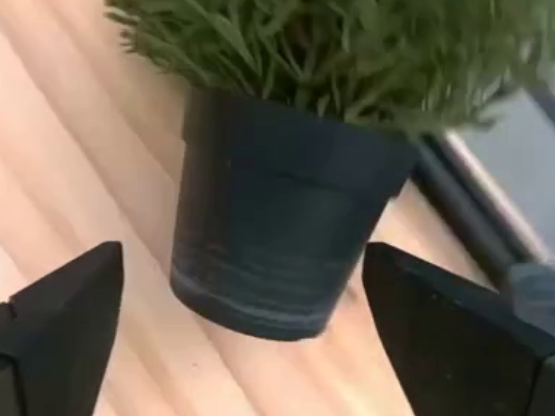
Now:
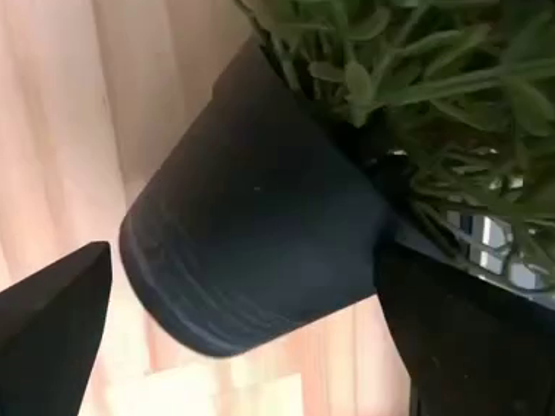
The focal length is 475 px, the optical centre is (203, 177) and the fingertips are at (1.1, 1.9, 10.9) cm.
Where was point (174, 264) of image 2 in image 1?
[211, 264]
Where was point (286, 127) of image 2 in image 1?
[239, 110]
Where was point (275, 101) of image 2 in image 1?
[221, 100]
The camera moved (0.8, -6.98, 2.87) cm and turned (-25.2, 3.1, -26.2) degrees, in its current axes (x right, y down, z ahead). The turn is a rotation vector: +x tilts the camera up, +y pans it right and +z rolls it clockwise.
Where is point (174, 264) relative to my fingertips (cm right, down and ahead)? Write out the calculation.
In image 1: (211, 264)
Lens distortion: small
With the camera's turn undone = (211, 264) rotated by (25.2, -3.1, 26.2) degrees = (194, 47)
Shift in y = 47 − 264 = -217 px
Pixels from centre = 47 − 177 = -130 px
Depth = (focal length × move down − pixels from centre × move ahead) / shift = (475 × (-6.98) − (-130) × 2.87) / (-217) = (-3315.5 − (-373.1)) / (-217) = -2942.4 / (-217) = 13.6 cm
Right of the camera = (x − centre x) × depth / focal length = (174 − 203) × 13.6 / 475 = -0.8 cm
Down from the camera = (y − centre y) × depth / focal length = (264 − 177) × 13.6 / 475 = 2.5 cm
From the fingertips = (right, down, depth) − fingertips = (-0.8, 2.5, 13.6) − (1.1, 1.9, 10.9) = (-1.9, 0.6, 2.7) cm
Between the fingers? no
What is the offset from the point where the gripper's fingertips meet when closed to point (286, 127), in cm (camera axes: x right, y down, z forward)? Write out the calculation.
In image 1: (239, 110)
Lens distortion: small
With the camera's turn undone = (239, 110) rotated by (25.2, -3.1, 26.2) degrees = (301, -102)
Shift in y = -102 − 127 = -229 px
Pixels from centre = -102 − 177 = -279 px
Depth = (focal length × move down − pixels from centre × move ahead) / shift = (475 × (-6.98) − (-279) × 2.87) / (-229) = (-3315.5 − (-800.73)) / (-229) = -2514.77 / (-229) = 11.0 cm
Right of the camera = (x − centre x) × depth / focal length = (286 − 203) × 11.0 / 475 = 1.9 cm
Down from the camera = (y − centre y) × depth / focal length = (127 − 177) × 11.0 / 475 = -1.2 cm
From the fingertips = (right, down, depth) − fingertips = (1.9, -1.2, 11.0) − (1.1, 1.9, 10.9) = (0.8, -3.1, 0.1) cm
Between the fingers? no
